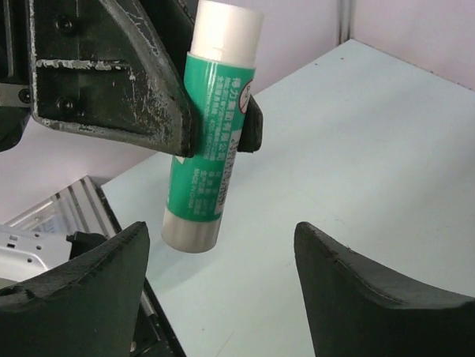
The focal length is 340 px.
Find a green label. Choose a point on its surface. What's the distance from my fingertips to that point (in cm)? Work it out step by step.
Where the fingertips would meet: at (220, 230), depth ≈ 14.9 cm
Green label: at (217, 82), depth ≈ 8.9 cm
Forward = object depth − fingertip depth = 8.9 − 14.9 = -6.0 cm
Right of the fingertips ≈ -0.1 cm
Down from the fingertips ≈ -4.5 cm
Straight-line distance = √(forward² + right² + down²) = √((-6.0)² + (-0.1)² + (-4.5)²) = 7.5 cm
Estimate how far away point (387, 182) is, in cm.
56.3
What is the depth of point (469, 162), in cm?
55.8
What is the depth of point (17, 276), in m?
0.396
